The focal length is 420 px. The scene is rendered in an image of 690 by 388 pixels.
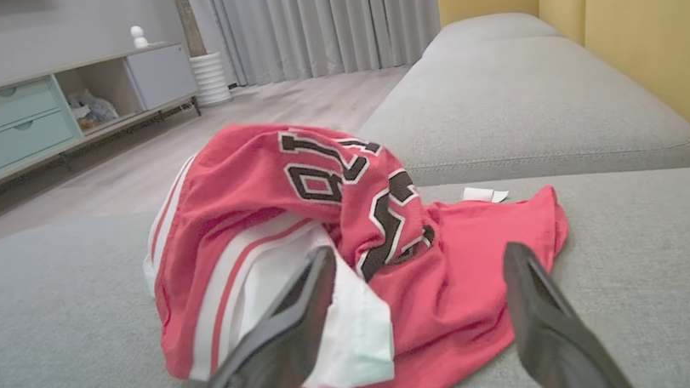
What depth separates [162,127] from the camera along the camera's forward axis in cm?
308.0

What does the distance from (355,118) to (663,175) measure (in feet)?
6.470

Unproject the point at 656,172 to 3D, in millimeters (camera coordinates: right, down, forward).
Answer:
(301, -23, 366)

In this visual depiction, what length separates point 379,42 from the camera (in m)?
3.628

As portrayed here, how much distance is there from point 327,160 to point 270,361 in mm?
187

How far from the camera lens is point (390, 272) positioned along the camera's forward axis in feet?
0.750

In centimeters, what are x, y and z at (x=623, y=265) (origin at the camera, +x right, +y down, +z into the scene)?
(17.4, 4.4, 23.7)

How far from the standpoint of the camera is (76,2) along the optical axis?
2.750 meters

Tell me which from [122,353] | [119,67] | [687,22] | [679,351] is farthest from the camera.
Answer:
[119,67]

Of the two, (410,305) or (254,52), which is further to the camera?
(254,52)

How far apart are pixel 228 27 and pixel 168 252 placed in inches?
161.98

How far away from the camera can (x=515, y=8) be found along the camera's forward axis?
8.034 ft

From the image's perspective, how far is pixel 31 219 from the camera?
1.855 m

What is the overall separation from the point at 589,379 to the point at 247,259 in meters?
0.187

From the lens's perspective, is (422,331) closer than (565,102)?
Yes

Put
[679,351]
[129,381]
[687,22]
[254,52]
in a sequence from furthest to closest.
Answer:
[254,52] → [687,22] → [129,381] → [679,351]

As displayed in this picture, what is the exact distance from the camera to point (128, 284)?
0.360 metres

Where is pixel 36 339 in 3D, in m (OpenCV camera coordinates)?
(-0.217, 0.104, 0.319)

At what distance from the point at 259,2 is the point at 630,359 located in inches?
160.81

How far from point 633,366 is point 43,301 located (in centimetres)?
42.5

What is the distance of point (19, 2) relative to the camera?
2.445 m

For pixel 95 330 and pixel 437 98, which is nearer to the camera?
pixel 95 330

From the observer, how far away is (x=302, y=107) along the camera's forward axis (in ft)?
9.096
